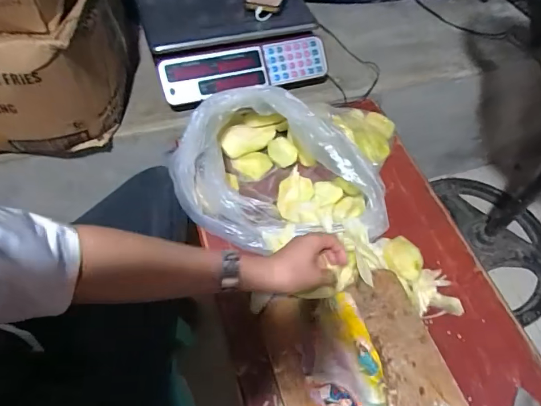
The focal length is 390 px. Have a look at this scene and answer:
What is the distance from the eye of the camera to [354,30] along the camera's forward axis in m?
0.990

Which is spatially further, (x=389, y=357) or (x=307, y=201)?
(x=307, y=201)

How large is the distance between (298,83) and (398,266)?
0.435 meters

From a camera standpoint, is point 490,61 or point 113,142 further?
point 490,61

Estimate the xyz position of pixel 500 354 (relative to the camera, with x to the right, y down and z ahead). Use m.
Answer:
(0.355, 0.234, 0.587)

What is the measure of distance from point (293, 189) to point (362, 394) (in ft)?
1.152

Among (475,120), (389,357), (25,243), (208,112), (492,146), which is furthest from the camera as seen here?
(492,146)

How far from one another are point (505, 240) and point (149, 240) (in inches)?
40.08

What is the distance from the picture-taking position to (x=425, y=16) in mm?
1046

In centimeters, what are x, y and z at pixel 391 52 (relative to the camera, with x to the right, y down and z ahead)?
(29.7, -36.7, 94.3)

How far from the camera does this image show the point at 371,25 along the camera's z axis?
1.008 m

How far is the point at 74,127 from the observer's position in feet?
2.270

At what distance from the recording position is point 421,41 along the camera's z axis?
0.974 metres

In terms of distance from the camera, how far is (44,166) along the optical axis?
78.9cm

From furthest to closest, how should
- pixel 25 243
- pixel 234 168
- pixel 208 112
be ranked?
pixel 234 168
pixel 208 112
pixel 25 243

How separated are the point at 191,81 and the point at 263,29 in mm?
185

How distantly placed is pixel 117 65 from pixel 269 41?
0.975 feet

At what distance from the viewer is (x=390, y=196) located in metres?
0.737

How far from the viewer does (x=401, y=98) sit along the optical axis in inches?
35.88

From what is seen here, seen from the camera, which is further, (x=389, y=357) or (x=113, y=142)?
(x=113, y=142)

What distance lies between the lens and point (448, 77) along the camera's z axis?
0.902m

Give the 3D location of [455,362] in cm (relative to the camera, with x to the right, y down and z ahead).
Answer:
(28.1, 24.3, 58.2)

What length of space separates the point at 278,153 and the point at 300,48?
238 mm
